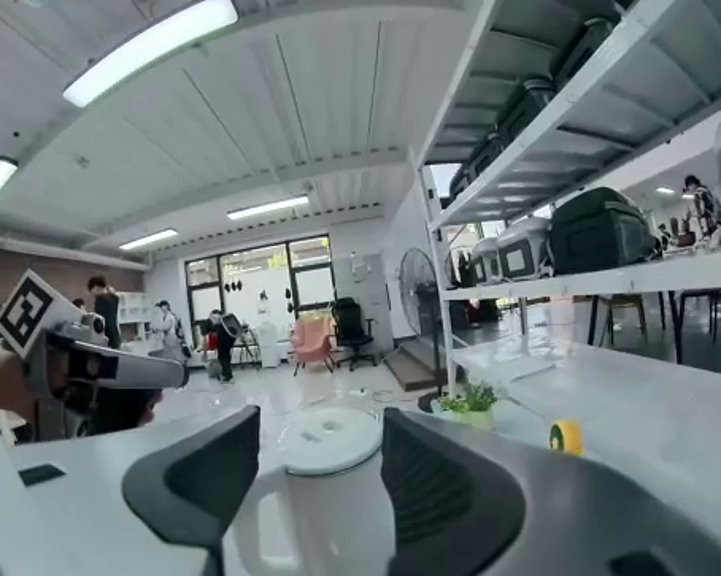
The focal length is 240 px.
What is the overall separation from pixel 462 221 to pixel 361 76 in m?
1.57

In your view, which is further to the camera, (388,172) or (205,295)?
(205,295)

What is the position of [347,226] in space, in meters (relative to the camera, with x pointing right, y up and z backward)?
(-0.255, 1.245, -4.729)

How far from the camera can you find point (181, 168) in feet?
7.30

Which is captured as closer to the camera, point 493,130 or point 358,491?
point 358,491

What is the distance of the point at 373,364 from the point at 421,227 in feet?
9.47

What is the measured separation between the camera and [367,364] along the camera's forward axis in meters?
3.85

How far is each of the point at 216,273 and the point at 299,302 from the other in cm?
182.0

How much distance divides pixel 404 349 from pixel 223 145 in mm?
3798

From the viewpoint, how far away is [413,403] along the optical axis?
225.3cm

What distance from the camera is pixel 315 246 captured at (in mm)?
4638

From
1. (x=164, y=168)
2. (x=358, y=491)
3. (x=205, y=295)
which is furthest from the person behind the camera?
(x=205, y=295)

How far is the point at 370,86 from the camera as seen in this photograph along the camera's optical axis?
1.86m

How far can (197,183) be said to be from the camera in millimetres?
2617

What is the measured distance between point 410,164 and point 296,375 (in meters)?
3.59

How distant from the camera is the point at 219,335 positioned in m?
3.67

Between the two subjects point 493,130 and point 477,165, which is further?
point 477,165

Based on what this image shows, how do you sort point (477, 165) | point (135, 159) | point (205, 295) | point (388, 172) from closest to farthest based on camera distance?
point (477, 165) → point (135, 159) → point (388, 172) → point (205, 295)

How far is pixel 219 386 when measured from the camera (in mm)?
3284

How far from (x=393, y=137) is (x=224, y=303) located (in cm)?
413.5

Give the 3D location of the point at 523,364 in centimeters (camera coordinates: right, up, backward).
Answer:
(78.9, -35.6, -103.9)

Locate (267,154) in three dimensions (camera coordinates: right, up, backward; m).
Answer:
(-1.048, 1.588, -2.469)

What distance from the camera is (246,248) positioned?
4416 millimetres
